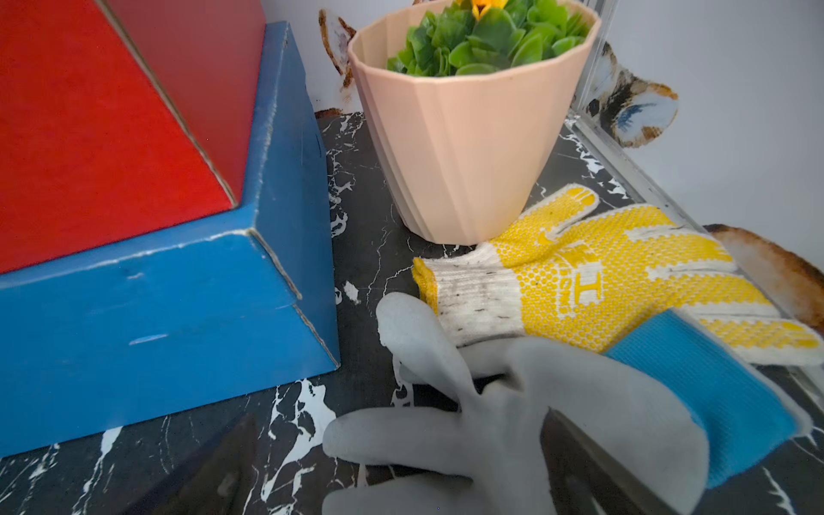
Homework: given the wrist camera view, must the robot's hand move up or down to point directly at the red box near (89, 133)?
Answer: up
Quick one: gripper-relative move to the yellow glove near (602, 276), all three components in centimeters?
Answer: 12.4 cm to the right, then 0.0 cm up, then 9.4 cm forward
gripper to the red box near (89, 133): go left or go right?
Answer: left
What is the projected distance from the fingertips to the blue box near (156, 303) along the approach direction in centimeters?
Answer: 2.2 cm
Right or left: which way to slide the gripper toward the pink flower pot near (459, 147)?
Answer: right
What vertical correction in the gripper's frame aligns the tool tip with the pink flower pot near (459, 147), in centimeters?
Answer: 7.1 cm up
